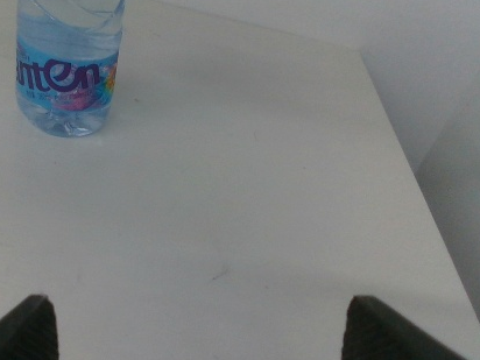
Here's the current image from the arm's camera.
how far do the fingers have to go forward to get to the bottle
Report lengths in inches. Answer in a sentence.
Projected onto the approach axis, the distance from the fingertips to the bottle comes to 9.4 inches.
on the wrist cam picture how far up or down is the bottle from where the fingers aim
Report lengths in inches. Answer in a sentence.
Measured in the wrist cam image, the bottle's vertical distance from the end effector's aim line is 1.8 inches up.
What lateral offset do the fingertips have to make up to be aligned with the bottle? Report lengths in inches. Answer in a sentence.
The lateral move that lines the hand up with the bottle is 2.7 inches left.
